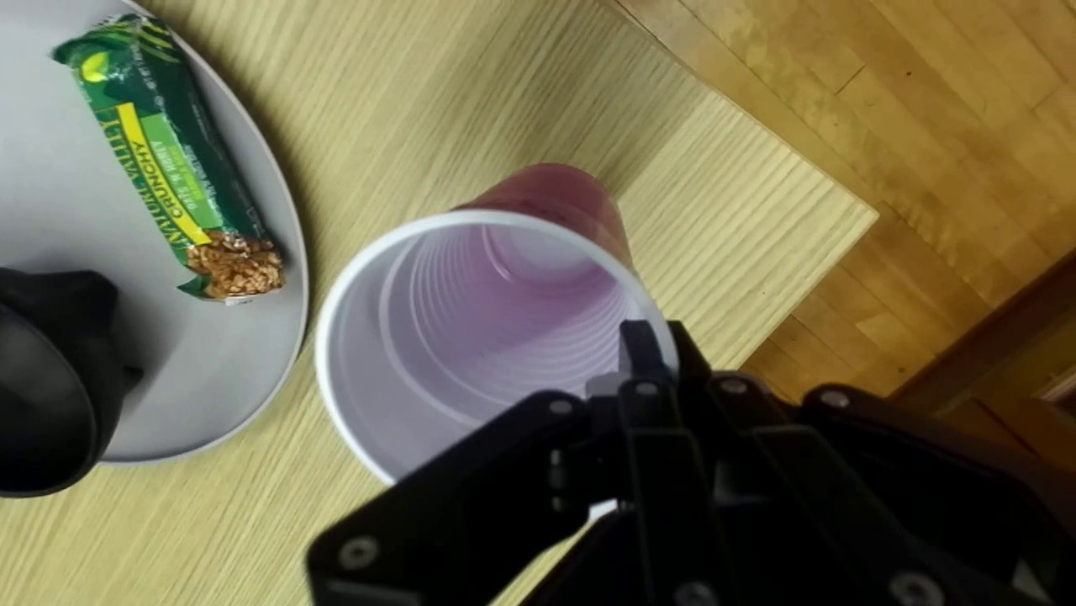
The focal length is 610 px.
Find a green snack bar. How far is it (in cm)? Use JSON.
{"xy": [124, 60], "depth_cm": 25.0}
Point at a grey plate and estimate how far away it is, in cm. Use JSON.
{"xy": [214, 350], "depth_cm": 33.6}
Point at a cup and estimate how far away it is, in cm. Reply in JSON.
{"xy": [476, 310], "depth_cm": 23.0}
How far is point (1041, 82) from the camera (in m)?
0.930
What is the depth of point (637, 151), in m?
0.288
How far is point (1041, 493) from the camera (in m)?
0.093
